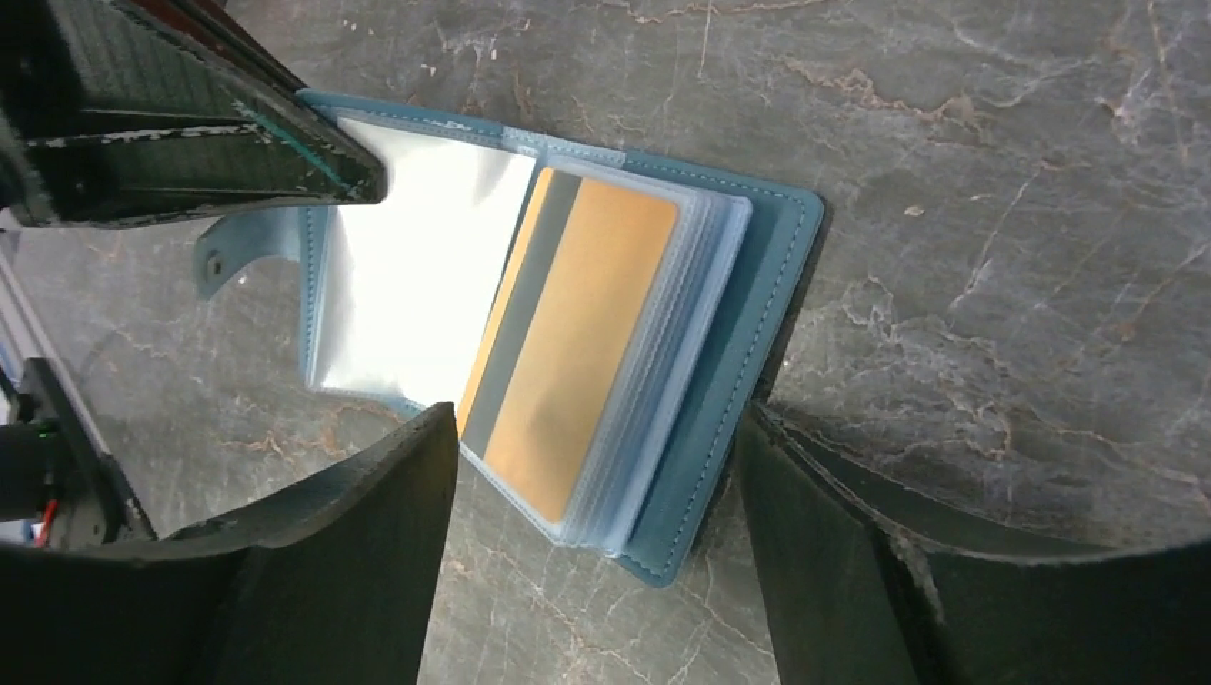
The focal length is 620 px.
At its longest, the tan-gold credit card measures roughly 8.6 centimeters.
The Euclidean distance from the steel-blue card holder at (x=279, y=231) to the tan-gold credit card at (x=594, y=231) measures 10.8 centimeters.
